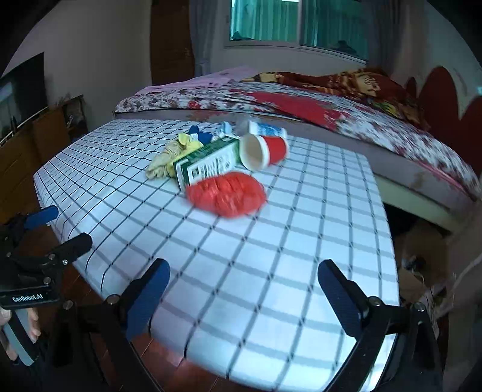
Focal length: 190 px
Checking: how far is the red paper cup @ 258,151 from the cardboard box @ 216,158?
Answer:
0.075 meters
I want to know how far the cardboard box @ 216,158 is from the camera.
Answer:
0.297 meters
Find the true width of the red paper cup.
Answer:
0.058 meters
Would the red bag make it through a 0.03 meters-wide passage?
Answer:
no
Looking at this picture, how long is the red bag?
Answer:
0.097 meters
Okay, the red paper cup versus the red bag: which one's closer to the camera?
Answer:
the red bag
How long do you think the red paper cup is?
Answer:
0.095 meters
